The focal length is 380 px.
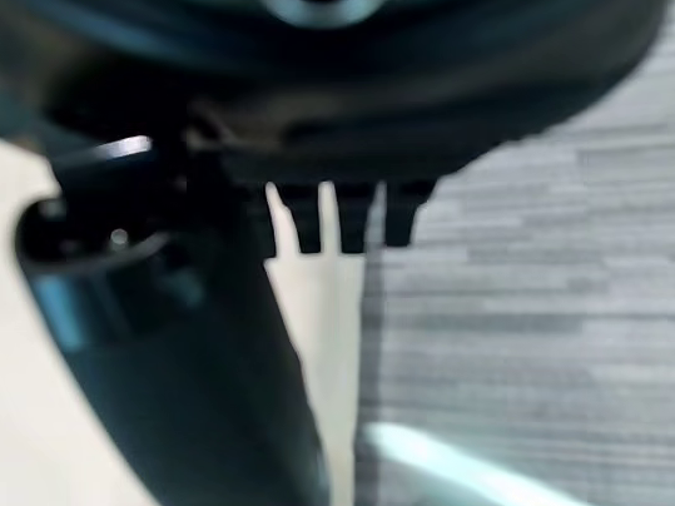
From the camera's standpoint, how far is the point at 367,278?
0.747 m

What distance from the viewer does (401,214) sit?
0.394ft

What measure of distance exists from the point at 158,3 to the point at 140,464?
3.38 inches

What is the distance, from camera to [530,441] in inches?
21.93

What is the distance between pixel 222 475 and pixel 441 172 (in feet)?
0.278

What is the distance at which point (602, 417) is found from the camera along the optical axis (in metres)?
0.545

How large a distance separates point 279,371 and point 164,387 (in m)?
0.027

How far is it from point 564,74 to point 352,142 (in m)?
0.032

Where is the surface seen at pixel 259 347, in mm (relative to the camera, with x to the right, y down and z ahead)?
(-17, 21, 84)

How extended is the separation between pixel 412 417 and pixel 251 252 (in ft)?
2.000

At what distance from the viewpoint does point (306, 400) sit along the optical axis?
0.347 ft

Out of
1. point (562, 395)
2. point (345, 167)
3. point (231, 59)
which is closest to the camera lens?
point (231, 59)

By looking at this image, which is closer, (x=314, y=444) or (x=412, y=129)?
(x=412, y=129)

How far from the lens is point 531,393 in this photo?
58.5 centimetres

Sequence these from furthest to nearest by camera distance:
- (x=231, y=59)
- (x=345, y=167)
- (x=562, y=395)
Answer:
(x=562, y=395)
(x=345, y=167)
(x=231, y=59)

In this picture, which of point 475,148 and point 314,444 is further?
point 314,444

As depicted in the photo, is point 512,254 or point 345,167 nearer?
point 345,167

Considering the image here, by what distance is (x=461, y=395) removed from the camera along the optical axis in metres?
0.609

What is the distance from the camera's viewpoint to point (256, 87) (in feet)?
0.169

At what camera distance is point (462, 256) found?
713 millimetres

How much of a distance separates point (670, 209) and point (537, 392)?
40.5cm

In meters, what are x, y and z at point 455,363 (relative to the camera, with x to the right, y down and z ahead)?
(0.199, 0.187, 0.633)

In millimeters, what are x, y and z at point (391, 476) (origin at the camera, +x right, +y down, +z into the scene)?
(83, 346, 582)
